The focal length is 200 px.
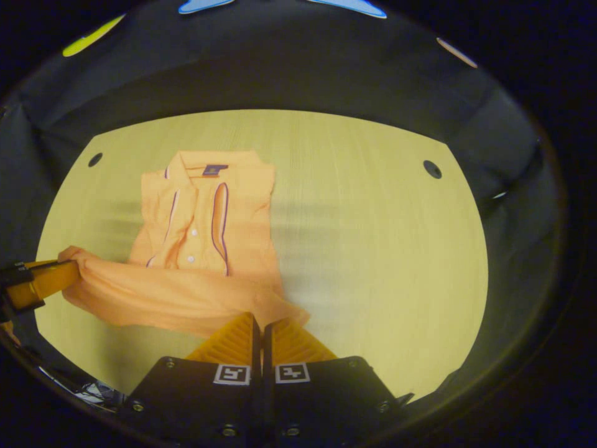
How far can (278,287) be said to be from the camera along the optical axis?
25.2 cm

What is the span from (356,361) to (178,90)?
0.57 metres

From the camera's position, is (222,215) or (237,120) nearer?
(222,215)

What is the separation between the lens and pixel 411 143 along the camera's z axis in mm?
435

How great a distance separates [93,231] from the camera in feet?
0.75

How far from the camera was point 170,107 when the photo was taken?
0.35 meters

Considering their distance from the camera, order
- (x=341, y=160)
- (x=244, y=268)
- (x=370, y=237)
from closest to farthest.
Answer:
(x=244, y=268), (x=370, y=237), (x=341, y=160)

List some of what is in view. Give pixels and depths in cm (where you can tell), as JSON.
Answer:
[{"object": "hem", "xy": [172, 299]}, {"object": "table", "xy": [372, 249], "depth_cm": 29.4}, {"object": "shirt", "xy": [200, 237], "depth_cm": 26.3}]

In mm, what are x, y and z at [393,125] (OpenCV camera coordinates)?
(276, -300, 439)

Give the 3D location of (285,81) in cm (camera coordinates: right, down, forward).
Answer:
(-0.7, -34.8, 32.8)

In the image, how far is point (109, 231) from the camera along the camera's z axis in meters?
0.24

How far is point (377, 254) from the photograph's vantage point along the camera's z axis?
0.29m

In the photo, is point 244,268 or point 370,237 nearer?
point 244,268

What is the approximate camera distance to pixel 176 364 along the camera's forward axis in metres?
0.05

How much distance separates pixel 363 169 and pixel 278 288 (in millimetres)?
291

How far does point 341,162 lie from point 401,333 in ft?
1.17

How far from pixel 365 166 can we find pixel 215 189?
289 mm

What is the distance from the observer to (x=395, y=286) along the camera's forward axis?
0.27 m
